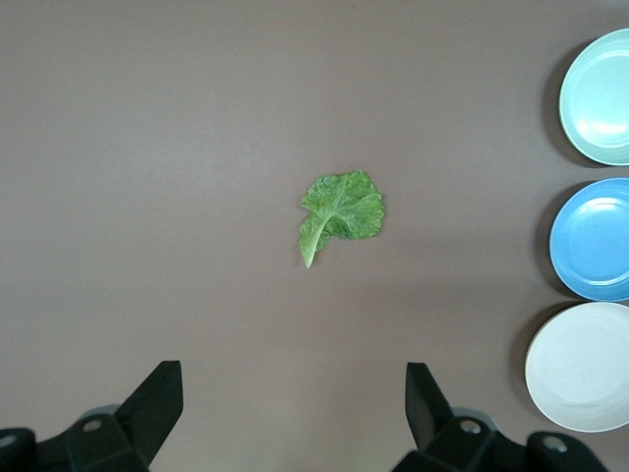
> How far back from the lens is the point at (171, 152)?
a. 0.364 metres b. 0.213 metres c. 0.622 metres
c
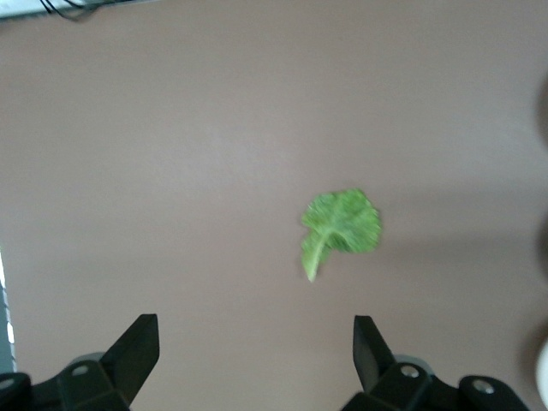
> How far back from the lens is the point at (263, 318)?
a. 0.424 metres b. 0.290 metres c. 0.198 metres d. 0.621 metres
d
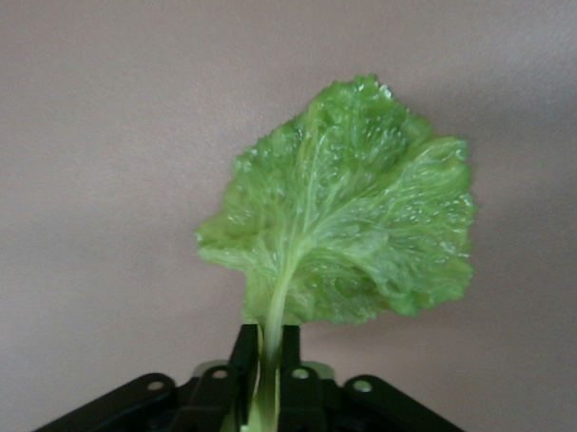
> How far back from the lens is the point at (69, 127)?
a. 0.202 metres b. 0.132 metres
a
